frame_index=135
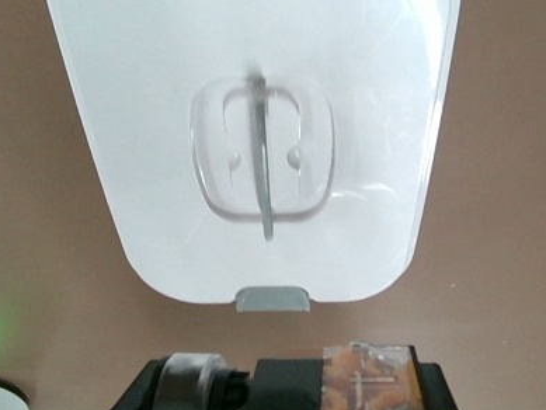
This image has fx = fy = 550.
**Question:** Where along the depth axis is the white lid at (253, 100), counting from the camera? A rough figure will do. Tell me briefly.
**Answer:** Maybe 35 cm.

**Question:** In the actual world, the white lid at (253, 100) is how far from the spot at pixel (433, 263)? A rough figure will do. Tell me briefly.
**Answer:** Around 41 cm, point to point.

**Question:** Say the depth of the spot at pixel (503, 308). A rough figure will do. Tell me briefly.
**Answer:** 72 cm from the camera.

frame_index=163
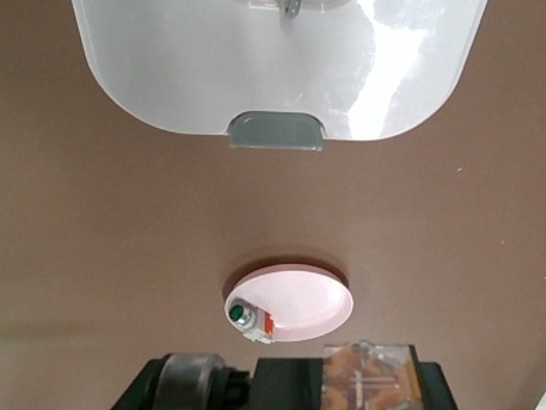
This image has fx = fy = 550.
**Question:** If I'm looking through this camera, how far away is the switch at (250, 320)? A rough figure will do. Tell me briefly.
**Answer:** That's 80 cm.

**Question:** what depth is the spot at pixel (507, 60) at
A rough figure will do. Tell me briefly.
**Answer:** 50 cm from the camera.

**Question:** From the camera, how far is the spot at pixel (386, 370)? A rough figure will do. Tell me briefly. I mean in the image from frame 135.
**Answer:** 14 cm, roughly.

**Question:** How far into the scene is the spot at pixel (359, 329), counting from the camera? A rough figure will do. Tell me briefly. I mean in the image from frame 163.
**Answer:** I'd say 87 cm.

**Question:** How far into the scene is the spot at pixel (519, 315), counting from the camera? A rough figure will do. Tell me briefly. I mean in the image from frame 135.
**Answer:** Looks like 73 cm.

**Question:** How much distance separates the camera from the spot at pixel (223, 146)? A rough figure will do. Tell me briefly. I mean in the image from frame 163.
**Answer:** The depth is 58 cm.

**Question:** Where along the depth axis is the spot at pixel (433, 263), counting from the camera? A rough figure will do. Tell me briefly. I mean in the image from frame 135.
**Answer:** Maybe 67 cm.

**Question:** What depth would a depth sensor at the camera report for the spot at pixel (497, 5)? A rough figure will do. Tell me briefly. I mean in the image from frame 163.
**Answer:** That's 46 cm.

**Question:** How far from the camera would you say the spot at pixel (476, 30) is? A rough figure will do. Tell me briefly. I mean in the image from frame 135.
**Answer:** 46 cm from the camera.

